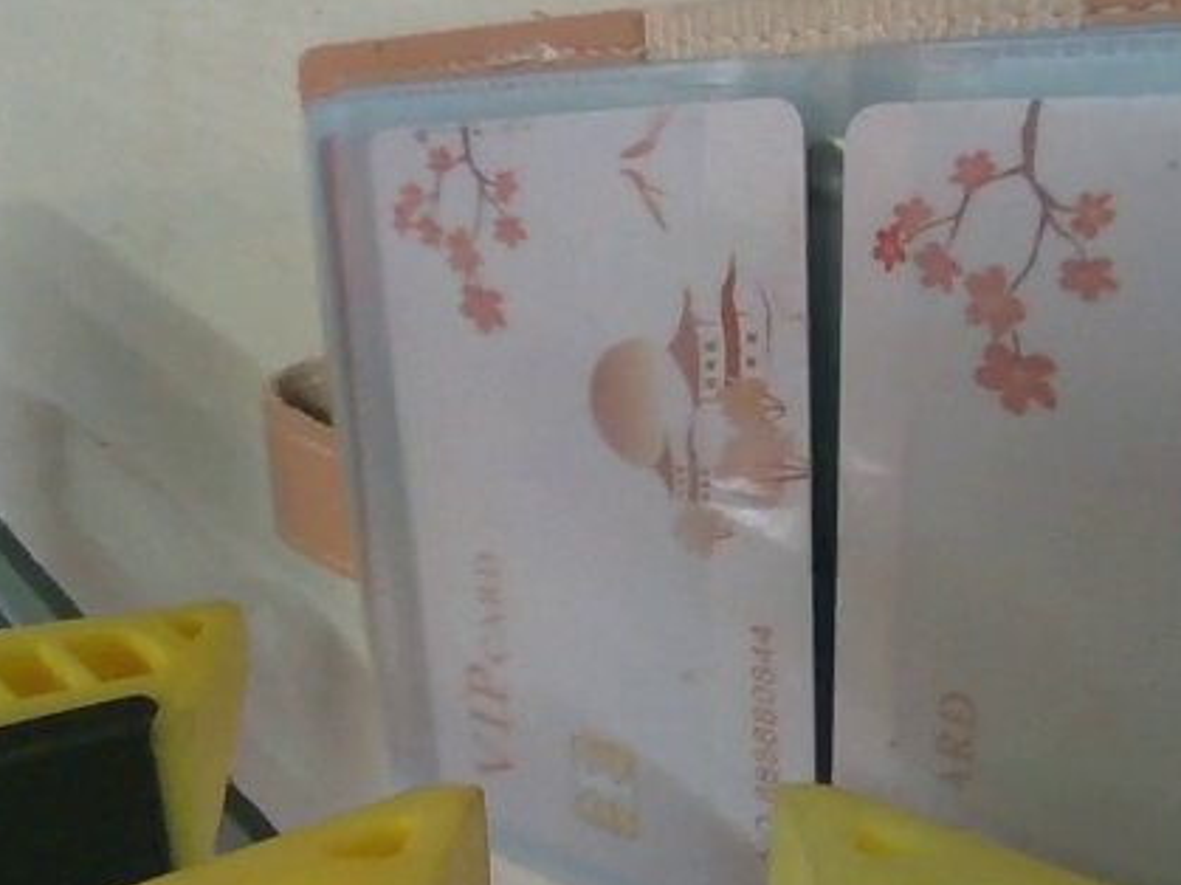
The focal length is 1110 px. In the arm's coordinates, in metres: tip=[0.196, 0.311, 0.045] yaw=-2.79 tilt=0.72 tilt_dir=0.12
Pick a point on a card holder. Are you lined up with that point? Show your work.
Card holder: at (832, 331)
Going straight down, the gripper lands at: (806, 704)
Offset right in the image ≈ 0.001 m
Offset up in the image ≈ 0.039 m
Image right, in the arm's axes = (cos(yaw), sin(yaw)) = (cos(-2.79), sin(-2.79)) = (-0.939, -0.344)
Image up, in the arm's axes = (-sin(yaw), cos(yaw)) = (0.344, -0.939)
Move = offset right * image right + offset up * image up = 0.001 * (-0.939, -0.344) + 0.039 * (0.344, -0.939) = (0.012, -0.037) m
Target = tip + move = (0.196, 0.311) + (0.012, -0.037) = (0.208, 0.274) m
Length of the move = sqrt(0.012^2 + (-0.037)^2) = 0.039 m
Lined up (within 0.02 m)? 0.039 >= 0.02, so no
